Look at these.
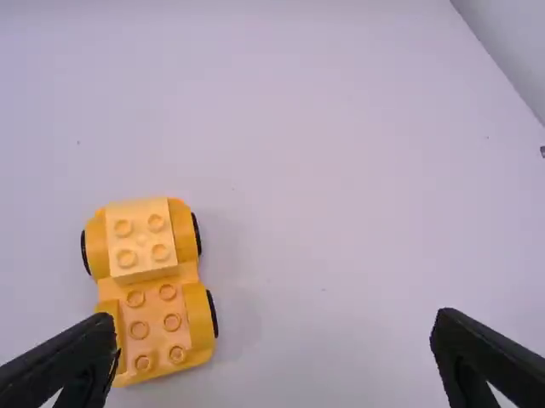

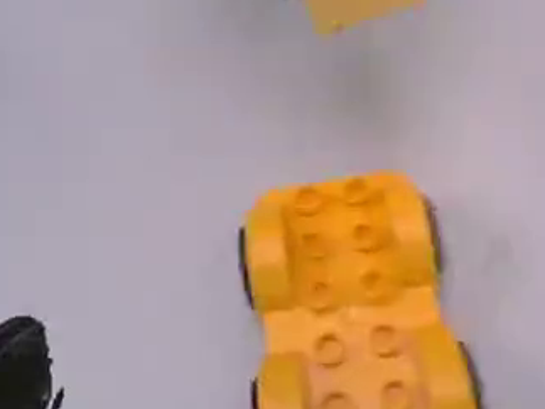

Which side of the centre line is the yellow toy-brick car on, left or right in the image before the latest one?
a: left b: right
a
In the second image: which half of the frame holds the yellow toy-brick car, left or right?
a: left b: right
b
